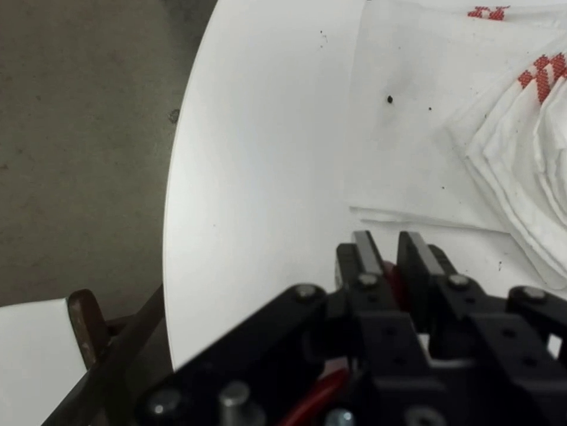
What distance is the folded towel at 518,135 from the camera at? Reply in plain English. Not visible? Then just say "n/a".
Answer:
In camera coordinates, the folded towel at 518,135 has a depth of 263 mm.
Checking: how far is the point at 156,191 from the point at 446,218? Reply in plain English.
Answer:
Going straight from the point at 156,191 to the point at 446,218 covers 907 mm.
